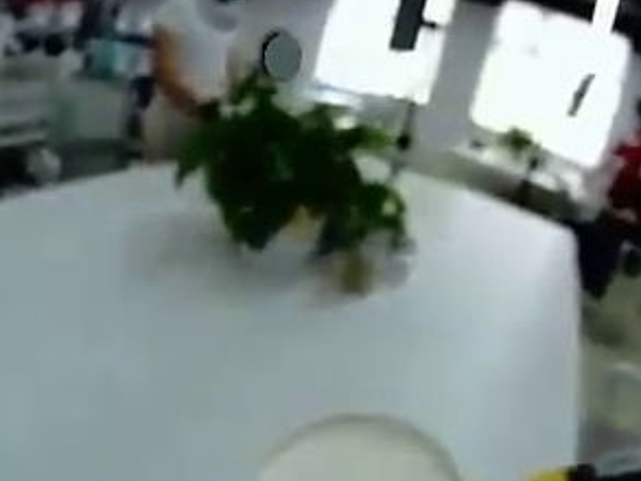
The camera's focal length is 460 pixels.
What's the z-distance of pixel (300, 193) from the camera? A rough figure will do.
727 millimetres from the camera.
farther from camera: pixel (68, 208) than pixel (125, 283)? True or false?
True.
need distance pixel (618, 348) to pixel (318, 195)
A rough figure will do.
Just about 3012 millimetres.
What distance is pixel (318, 195) from the camera at? A rough figure will do.
It's 741 millimetres away.
